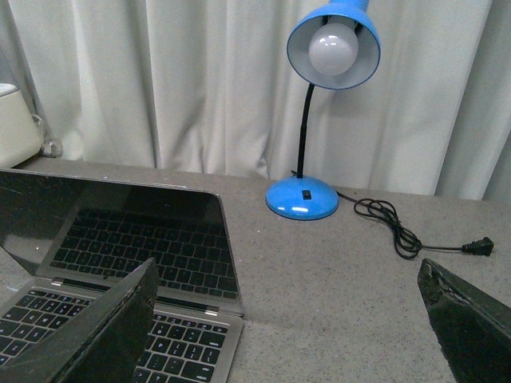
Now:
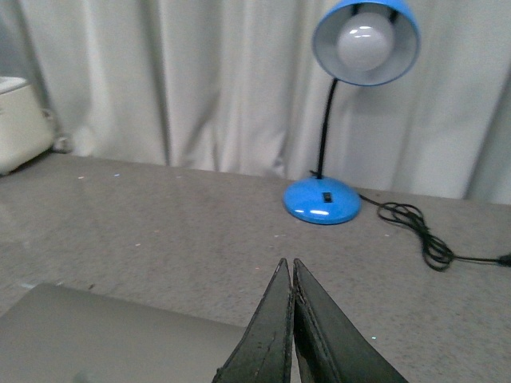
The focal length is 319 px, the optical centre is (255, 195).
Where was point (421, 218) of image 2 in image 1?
[394, 212]
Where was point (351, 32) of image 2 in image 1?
[321, 40]
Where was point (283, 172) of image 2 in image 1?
[266, 173]
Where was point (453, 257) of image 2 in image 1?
[422, 247]
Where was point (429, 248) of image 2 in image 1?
[400, 239]
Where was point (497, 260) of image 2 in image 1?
[461, 248]
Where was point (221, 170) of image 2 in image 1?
[207, 172]
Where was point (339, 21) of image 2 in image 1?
[311, 31]
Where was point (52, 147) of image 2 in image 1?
[41, 151]
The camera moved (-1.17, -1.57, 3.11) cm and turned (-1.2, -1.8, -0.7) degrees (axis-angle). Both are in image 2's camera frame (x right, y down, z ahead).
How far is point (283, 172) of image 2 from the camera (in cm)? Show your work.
Match in image 1: (266, 173)
Lens distortion: small
Without the rotation = (266, 173) rotated by (1.2, 1.8, 0.7) degrees = (276, 166)
Disparity in x = 276 - 283 = -7 px, too small to triangulate
Depth: about 66.6 cm
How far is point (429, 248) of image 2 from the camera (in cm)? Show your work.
Match in image 1: (400, 239)
Lens distortion: small
Without the rotation = (400, 239) rotated by (1.2, 1.8, 0.7) degrees = (411, 235)
Disparity in x = 411 - 429 = -18 px
Pixels from centre = 411 - 255 = 156 px
Depth = (focal length * move right - pixels from centre * move ahead) / disparity = (319 * (-1.17) - 156 * 3.11) / (-18) = (-373.23 - 485.16) / (-18) = -858.39 / (-18) = 47.7 cm
